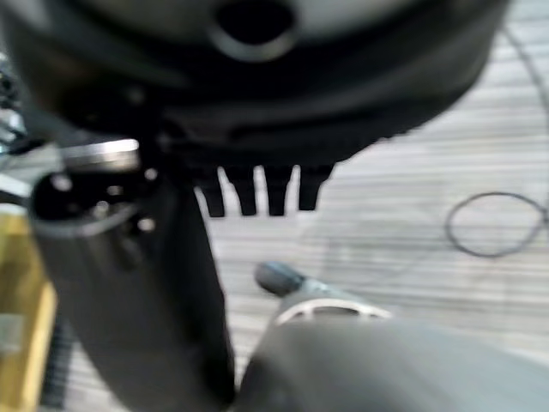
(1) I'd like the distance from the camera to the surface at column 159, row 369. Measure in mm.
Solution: 72 mm
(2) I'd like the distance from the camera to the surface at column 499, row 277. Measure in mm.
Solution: 494 mm
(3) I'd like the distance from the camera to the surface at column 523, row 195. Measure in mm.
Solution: 516 mm
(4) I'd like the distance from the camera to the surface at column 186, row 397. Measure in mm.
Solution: 80 mm
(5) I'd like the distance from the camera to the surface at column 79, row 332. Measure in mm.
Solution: 62 mm
